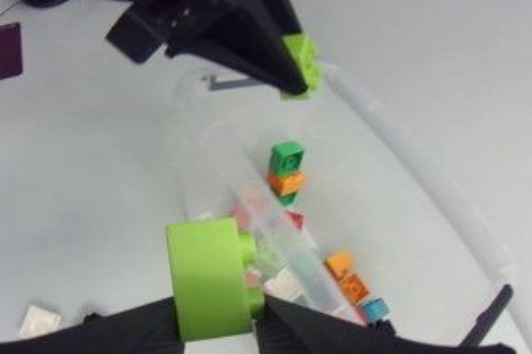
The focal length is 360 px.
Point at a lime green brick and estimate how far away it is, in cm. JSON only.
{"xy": [211, 252], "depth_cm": 9.4}
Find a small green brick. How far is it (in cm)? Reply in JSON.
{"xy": [288, 150], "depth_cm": 37.9}
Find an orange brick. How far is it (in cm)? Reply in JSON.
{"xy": [288, 184], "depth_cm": 39.9}
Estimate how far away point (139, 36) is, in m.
0.126
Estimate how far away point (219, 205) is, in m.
0.300
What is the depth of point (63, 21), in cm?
65.0
